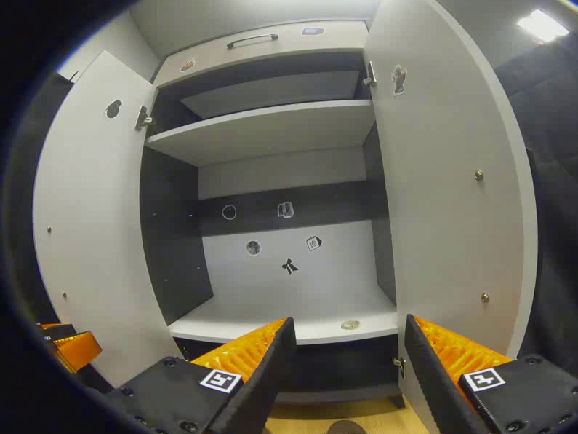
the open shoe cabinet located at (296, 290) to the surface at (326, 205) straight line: 25.7 cm.
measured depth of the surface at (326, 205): 56.7 cm.
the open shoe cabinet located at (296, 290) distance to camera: 57.2 cm.
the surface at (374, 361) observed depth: 44.5 cm.
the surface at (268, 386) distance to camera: 8.3 cm.
